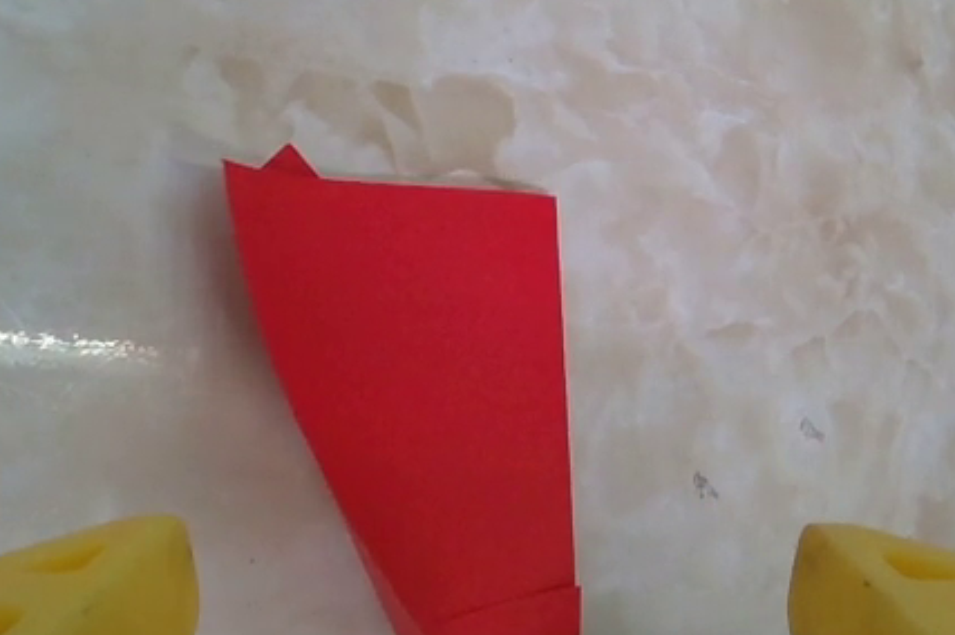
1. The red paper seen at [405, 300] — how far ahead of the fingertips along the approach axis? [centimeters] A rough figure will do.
10 cm
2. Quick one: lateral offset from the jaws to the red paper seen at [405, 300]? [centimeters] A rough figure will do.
2 cm to the left
